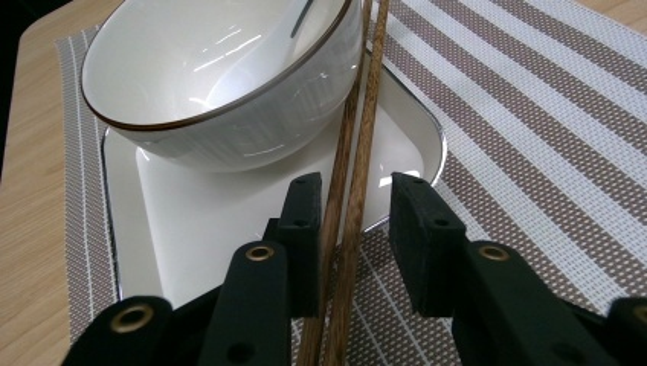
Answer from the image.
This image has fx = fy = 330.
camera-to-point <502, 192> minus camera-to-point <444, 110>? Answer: Roughly -26 mm.
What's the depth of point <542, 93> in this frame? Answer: Roughly 153 mm.
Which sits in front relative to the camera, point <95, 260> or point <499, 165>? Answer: Point <499, 165>.
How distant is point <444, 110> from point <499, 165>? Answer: Roughly 38 mm.
